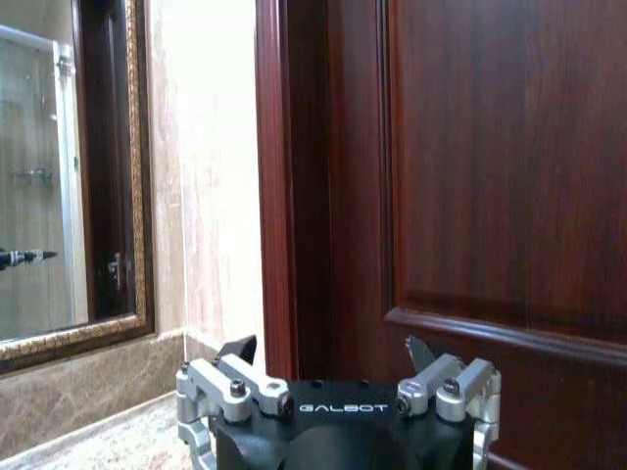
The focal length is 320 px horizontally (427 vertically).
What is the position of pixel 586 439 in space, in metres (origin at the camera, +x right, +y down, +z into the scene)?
(0.320, 0.176, 0.375)

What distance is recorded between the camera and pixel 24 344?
62.4 centimetres

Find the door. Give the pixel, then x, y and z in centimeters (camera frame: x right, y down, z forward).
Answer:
[500, 166], at (24.9, -7.6, 42.8)

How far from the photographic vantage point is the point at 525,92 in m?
0.405

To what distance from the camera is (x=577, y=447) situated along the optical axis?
382 millimetres

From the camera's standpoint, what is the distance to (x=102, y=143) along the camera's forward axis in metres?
1.625

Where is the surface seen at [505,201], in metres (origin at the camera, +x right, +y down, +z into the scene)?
(0.254, -0.041, 0.426)

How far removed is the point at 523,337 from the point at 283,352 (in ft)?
1.226

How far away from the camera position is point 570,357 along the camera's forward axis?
1.252ft

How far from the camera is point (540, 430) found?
1.332 feet

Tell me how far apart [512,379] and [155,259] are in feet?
2.606

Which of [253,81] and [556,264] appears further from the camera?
[253,81]

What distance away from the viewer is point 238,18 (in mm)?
698

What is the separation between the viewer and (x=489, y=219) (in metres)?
0.440

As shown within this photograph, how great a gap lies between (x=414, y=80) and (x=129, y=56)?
2.229 feet

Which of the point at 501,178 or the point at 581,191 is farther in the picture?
the point at 501,178

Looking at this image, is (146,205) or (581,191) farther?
(146,205)

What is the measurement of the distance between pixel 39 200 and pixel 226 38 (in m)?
1.811
